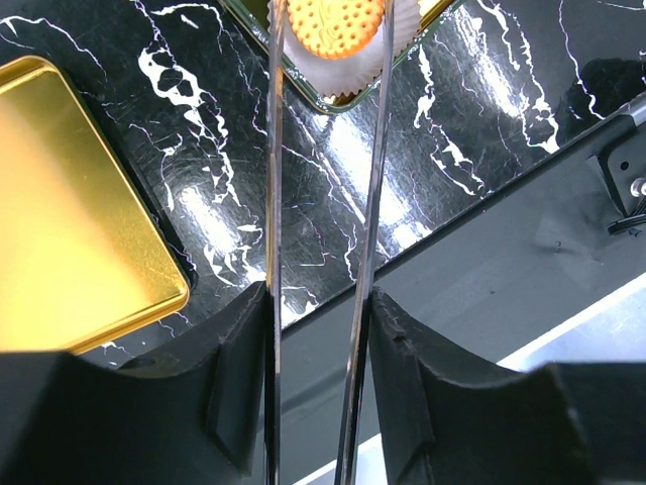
Q: how far the yellow tray at (91,273) from gripper fingers
I need it in centimetres. Round it. Digits only.
A: 20
